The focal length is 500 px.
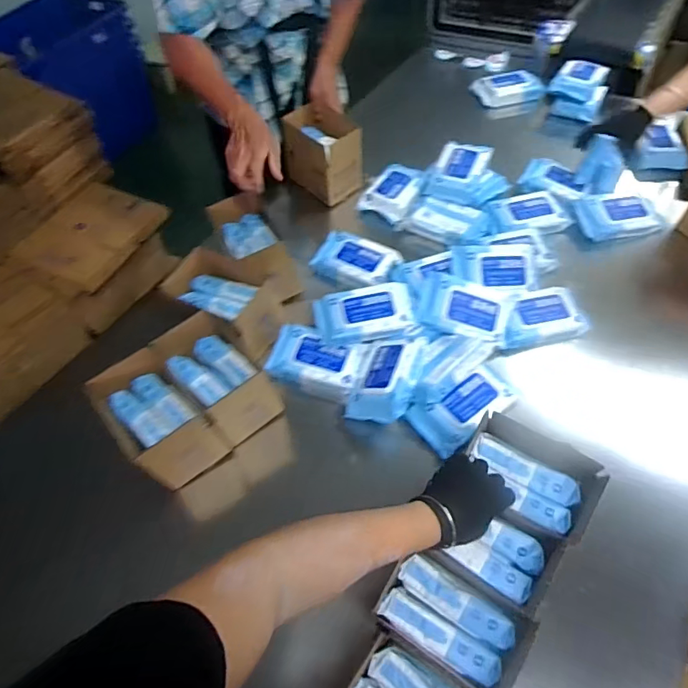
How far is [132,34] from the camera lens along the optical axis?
7.225 feet

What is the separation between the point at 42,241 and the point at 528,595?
3.519 feet

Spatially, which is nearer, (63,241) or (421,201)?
(63,241)

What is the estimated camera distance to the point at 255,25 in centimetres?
103.8

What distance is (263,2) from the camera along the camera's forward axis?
0.99 m

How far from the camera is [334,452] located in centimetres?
87.7

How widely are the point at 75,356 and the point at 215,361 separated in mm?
387

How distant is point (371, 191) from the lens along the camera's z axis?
45.88 inches

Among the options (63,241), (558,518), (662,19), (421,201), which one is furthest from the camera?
(662,19)

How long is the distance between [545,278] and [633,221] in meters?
0.22

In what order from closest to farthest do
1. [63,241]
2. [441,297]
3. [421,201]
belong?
[441,297]
[63,241]
[421,201]

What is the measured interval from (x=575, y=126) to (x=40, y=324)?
4.517 ft

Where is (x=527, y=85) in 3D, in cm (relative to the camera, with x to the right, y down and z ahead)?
(51.6, -72.6, 140.3)

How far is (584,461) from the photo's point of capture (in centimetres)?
66.5

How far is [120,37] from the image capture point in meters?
2.18

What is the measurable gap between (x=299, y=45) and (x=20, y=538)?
133.3 centimetres

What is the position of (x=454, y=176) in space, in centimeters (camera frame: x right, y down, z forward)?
(25.1, -37.8, 113.2)

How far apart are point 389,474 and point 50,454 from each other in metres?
0.76

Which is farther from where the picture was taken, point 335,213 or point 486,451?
point 335,213

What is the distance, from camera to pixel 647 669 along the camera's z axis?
0.67 meters

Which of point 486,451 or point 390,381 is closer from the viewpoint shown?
point 486,451

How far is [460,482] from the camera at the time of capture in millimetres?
603

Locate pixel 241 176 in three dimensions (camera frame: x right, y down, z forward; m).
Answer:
(-0.177, -0.289, 0.862)
